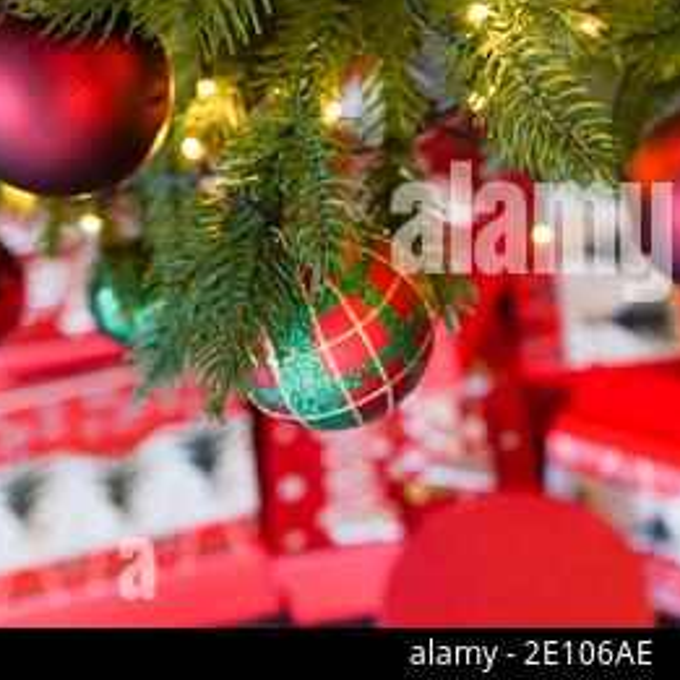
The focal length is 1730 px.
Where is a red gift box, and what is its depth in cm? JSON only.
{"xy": [384, 483], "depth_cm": 113.4}
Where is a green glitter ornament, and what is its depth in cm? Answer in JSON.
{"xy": [350, 347], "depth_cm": 74.5}
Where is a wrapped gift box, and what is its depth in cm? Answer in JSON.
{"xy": [108, 496], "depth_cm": 111.2}
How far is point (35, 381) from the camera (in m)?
1.169
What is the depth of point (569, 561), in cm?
107.3
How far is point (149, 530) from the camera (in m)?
1.104
